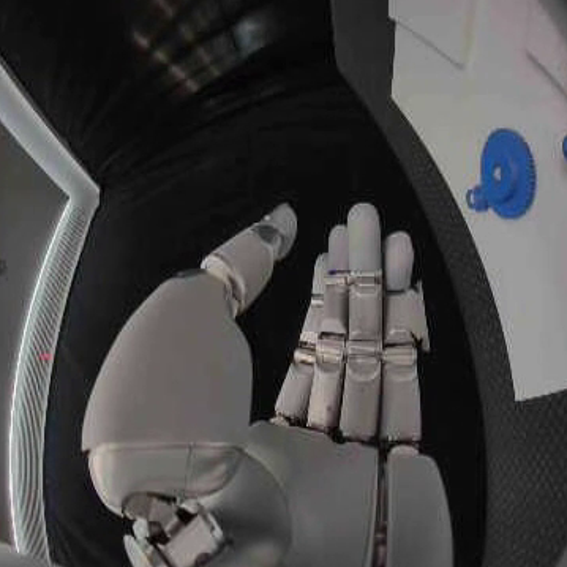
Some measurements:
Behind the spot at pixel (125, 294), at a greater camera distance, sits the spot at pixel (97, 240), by 25 cm.
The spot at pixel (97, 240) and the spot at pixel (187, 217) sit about 83 cm from each other.
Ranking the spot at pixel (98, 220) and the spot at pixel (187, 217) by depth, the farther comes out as the spot at pixel (98, 220).
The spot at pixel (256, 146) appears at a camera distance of 99 cm.
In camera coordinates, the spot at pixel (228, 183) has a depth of 94 cm.
